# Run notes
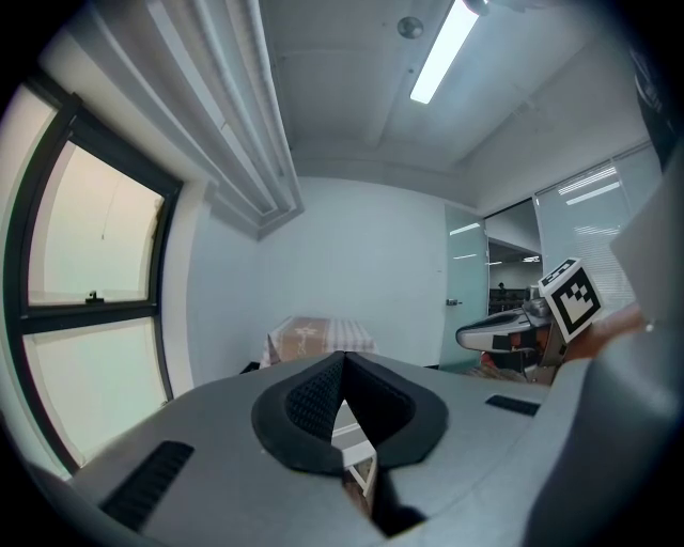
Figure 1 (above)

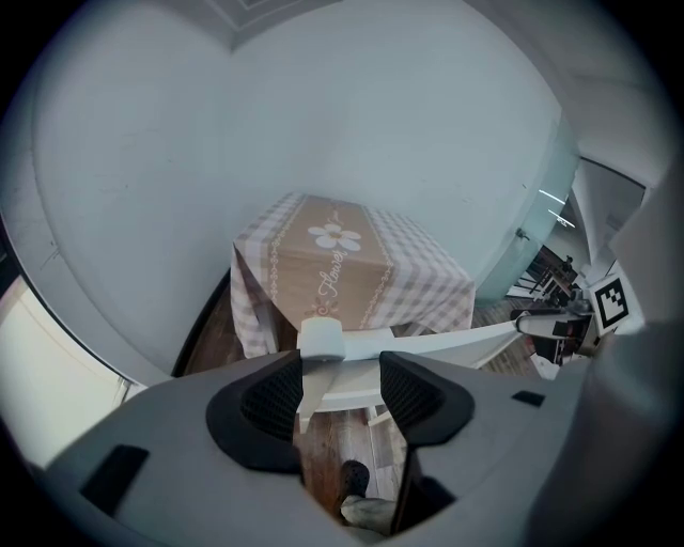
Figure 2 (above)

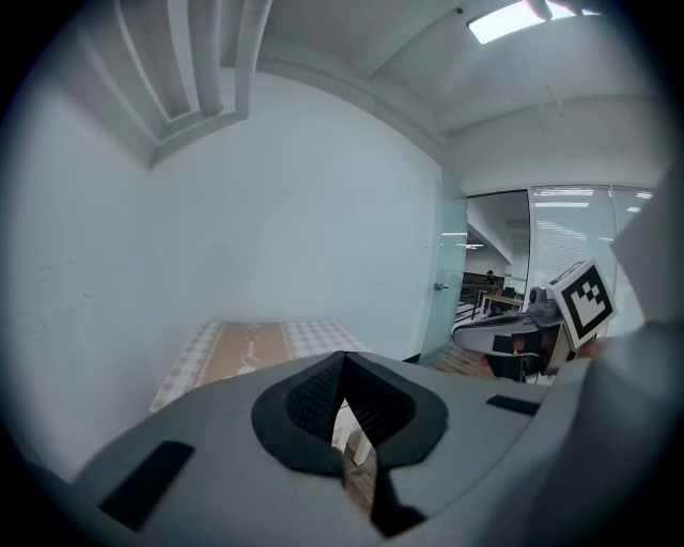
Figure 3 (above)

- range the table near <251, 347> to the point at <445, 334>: 2.24 meters
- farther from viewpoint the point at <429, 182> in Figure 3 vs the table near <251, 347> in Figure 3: the point at <429, 182> in Figure 3
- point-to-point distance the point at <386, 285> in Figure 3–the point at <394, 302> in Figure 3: 0.21 meters
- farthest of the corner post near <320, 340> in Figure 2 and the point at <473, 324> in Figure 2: the point at <473, 324> in Figure 2
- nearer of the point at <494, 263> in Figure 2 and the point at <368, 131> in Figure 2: the point at <368, 131> in Figure 2
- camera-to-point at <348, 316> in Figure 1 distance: 1.83 meters
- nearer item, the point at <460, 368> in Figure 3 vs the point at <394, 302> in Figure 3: the point at <394, 302> in Figure 3
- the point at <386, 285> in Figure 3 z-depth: 1.32 meters
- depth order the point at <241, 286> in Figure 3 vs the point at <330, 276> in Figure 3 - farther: the point at <330, 276> in Figure 3
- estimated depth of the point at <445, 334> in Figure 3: 1.90 meters
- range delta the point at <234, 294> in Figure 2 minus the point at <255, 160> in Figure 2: -0.31 meters
